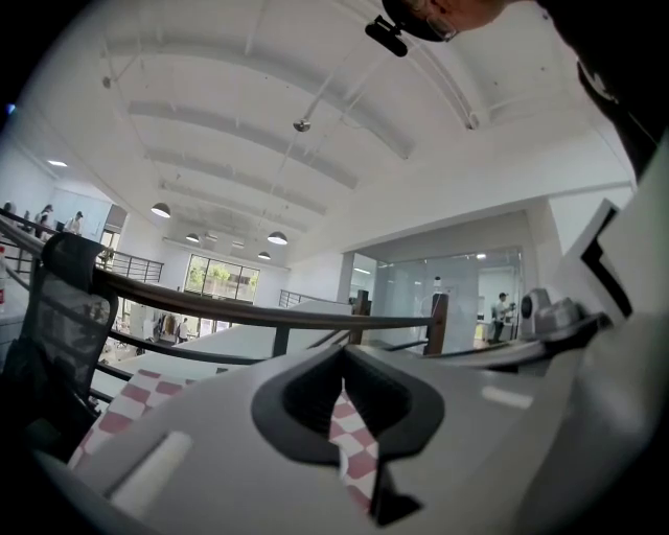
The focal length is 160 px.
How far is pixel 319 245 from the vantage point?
13.680 ft

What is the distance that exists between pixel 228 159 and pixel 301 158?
1.653 m

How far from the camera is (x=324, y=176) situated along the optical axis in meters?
3.030

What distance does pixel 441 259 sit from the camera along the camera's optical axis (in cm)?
336.4

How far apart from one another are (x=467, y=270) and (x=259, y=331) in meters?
3.965

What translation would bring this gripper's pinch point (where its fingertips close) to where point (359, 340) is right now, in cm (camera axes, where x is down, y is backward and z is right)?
(114.8, -235.6, 33.7)

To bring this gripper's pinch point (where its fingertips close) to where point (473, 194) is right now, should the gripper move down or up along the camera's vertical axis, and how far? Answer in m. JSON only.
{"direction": "up", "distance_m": 0.835}

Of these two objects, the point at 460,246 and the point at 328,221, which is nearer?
the point at 460,246

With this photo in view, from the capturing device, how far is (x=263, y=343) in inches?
65.09

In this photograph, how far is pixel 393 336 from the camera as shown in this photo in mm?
3749

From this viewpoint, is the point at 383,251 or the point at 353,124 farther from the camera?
the point at 383,251

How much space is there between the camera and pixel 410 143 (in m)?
2.011

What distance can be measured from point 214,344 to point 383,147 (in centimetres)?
357.8

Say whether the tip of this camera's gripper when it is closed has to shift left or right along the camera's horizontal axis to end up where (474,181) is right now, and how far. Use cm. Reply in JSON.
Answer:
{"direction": "right", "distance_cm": 148.5}

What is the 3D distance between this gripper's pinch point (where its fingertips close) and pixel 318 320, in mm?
630

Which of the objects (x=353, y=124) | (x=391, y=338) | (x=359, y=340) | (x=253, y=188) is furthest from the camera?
(x=391, y=338)

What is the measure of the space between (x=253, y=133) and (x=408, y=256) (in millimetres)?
4289

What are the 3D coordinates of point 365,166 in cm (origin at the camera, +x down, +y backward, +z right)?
(-193.1, -269.8, 51.8)

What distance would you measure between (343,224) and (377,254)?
1.319 m

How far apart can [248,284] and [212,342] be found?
3738 millimetres

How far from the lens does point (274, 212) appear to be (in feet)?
13.900

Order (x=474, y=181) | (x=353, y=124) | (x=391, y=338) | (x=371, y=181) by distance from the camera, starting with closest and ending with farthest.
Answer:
1. (x=474, y=181)
2. (x=353, y=124)
3. (x=371, y=181)
4. (x=391, y=338)

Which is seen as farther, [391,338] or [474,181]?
[391,338]

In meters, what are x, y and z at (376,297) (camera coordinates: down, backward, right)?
(0.817, -4.229, 1.061)

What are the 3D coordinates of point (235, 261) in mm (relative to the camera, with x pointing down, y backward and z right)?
(-192, -4655, -3354)

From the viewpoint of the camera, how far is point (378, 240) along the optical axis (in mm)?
2587

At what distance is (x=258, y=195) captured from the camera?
11.596ft
